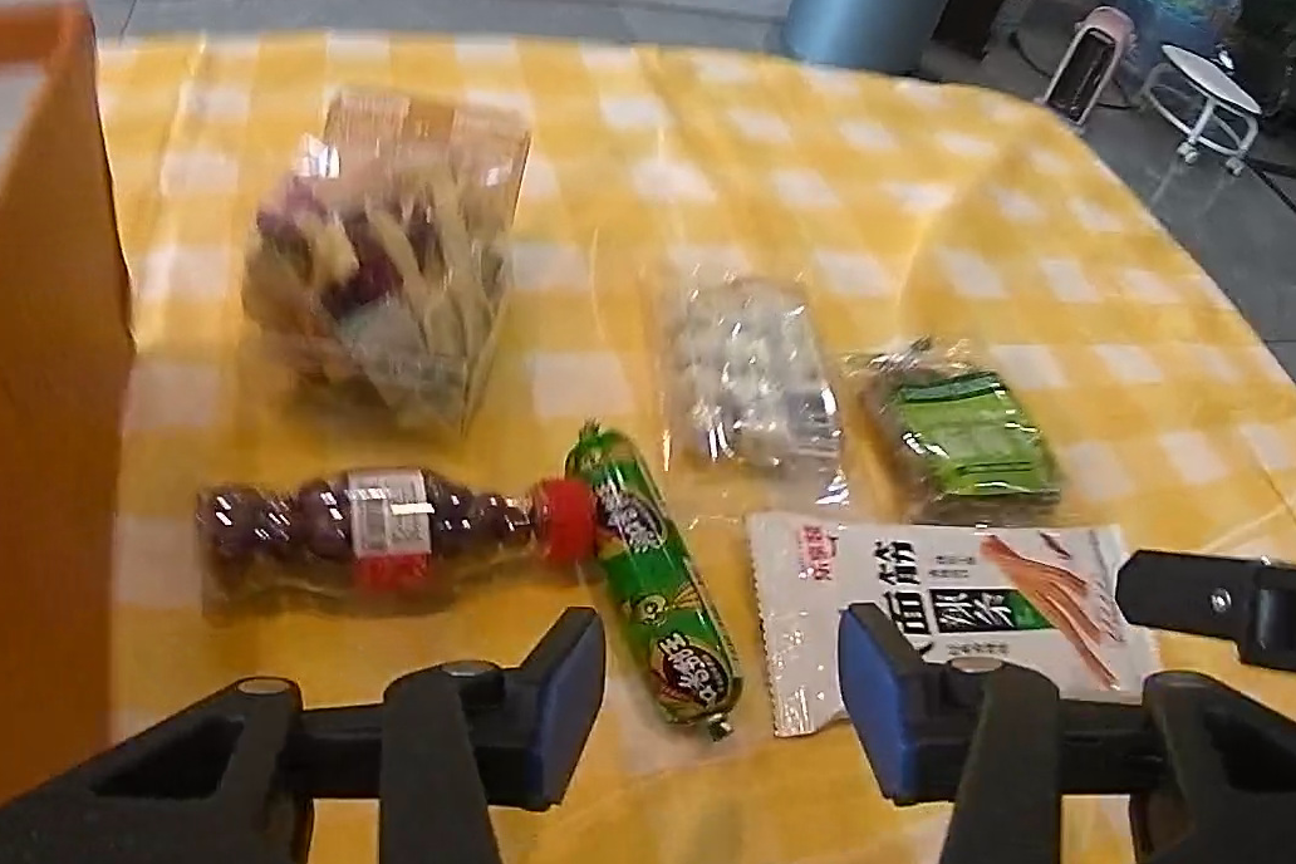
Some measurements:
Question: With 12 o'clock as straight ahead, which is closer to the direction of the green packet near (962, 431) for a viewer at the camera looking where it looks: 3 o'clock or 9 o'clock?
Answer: 3 o'clock.

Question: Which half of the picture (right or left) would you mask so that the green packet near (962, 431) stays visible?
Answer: Left.

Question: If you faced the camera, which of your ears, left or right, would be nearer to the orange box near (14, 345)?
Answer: Right.

